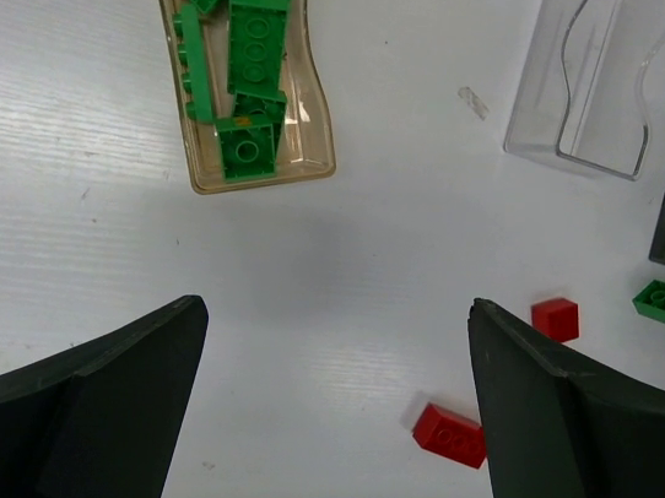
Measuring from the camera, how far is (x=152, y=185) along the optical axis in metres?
0.31

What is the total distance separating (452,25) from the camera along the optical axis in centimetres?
34.5

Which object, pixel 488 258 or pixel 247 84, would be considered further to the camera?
pixel 488 258

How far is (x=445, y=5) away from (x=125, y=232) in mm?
270

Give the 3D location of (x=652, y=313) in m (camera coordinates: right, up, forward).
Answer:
(0.293, -0.059, 0.428)

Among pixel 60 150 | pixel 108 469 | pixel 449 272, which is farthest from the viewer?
pixel 449 272

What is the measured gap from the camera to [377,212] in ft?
1.17

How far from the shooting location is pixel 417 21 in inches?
13.32

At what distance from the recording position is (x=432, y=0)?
1.109 ft

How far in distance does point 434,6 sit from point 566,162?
0.547 ft

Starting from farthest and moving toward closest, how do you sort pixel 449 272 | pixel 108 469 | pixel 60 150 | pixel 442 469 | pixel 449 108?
1. pixel 442 469
2. pixel 449 272
3. pixel 449 108
4. pixel 60 150
5. pixel 108 469

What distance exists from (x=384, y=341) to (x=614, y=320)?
23.2 centimetres

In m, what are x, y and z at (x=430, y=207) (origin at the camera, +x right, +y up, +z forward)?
(0.075, 0.031, 0.368)

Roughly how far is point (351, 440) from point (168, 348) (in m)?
0.30

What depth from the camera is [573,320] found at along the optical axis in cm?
40.0

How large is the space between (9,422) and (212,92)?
0.883 ft

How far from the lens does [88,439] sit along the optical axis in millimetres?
89

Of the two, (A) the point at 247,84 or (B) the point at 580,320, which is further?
(B) the point at 580,320

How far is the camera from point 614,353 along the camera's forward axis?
44.9 cm

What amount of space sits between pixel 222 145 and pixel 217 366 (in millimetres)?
160

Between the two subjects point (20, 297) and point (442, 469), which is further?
point (442, 469)

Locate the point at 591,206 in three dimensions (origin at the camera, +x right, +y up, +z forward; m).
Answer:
(0.225, 0.037, 0.409)

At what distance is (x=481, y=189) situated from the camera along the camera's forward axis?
0.38m
